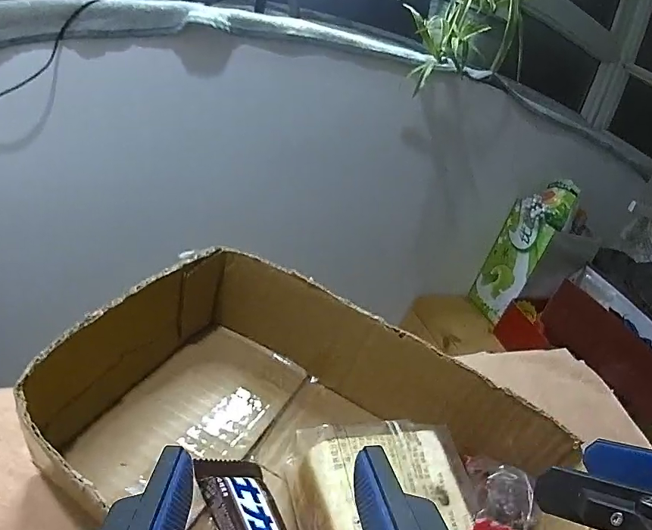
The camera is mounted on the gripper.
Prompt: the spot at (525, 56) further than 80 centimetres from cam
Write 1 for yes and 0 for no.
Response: 1

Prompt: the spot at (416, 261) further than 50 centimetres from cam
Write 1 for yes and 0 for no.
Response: 1

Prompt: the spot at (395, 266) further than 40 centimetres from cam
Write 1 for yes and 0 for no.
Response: 1

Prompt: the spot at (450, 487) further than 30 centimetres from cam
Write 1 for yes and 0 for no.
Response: 0

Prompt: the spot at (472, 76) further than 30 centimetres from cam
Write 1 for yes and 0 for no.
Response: 1

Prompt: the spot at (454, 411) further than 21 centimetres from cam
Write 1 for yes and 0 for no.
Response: 1

